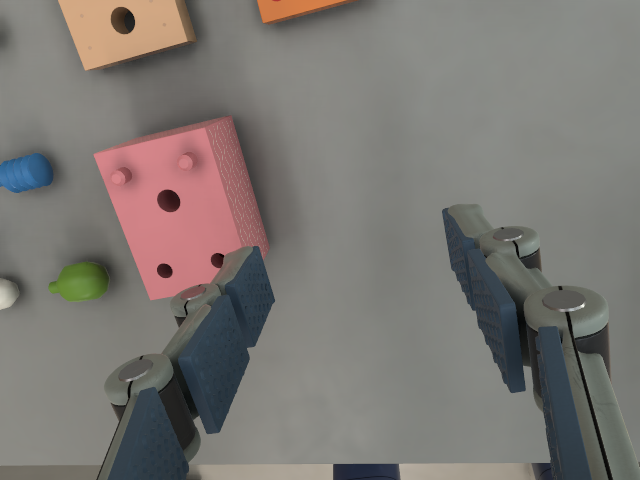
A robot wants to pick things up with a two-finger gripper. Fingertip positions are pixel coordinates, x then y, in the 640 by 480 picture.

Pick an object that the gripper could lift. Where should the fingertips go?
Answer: [[52, 269], [131, 279]]

